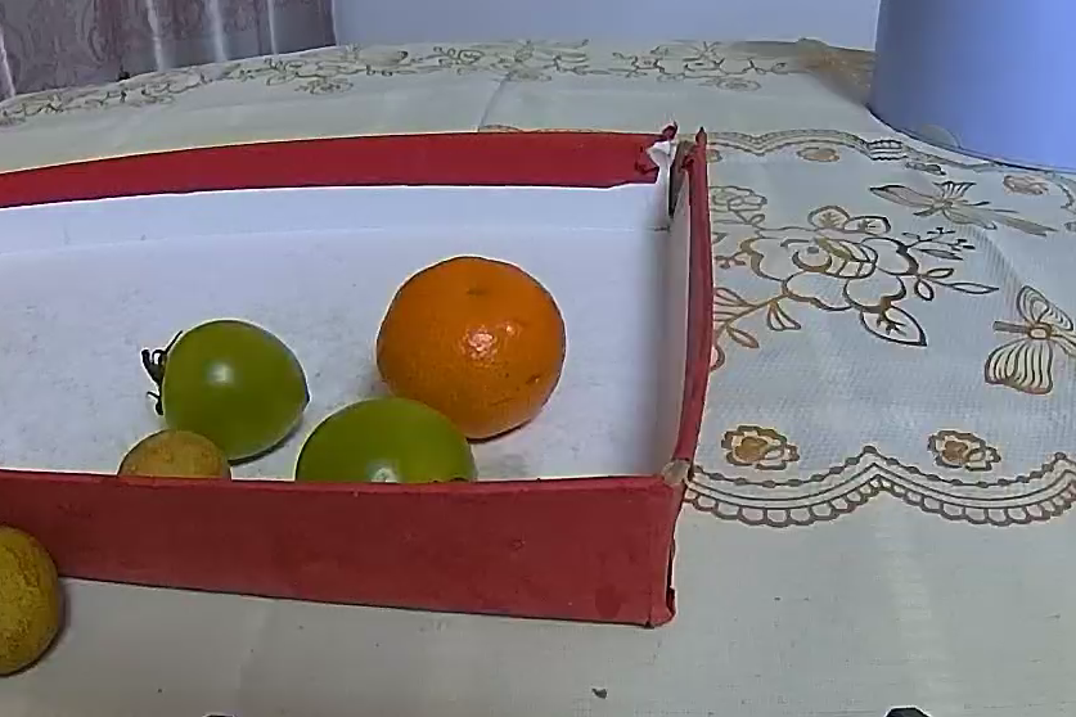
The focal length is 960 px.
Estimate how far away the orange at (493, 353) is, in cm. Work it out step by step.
Actual span ≈ 4.2 cm
Edges: (396, 294), (553, 389)
Apparent span = √((553 - 396)² + (389 - 294)²) = 184 px
Distance = focal length × actual span / apparent span = 960 × 4.2 / 184 = 21.9 cm
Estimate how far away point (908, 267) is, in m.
0.300
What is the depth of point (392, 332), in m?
0.212
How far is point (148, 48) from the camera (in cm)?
105.4
